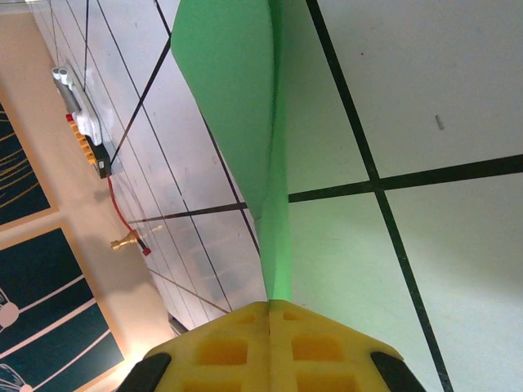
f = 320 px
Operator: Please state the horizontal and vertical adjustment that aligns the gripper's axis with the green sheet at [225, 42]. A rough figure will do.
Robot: left: 2 cm; up: 7 cm
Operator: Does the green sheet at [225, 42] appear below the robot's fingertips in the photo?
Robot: no
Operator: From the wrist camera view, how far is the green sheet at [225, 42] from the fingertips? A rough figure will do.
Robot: about 11 cm
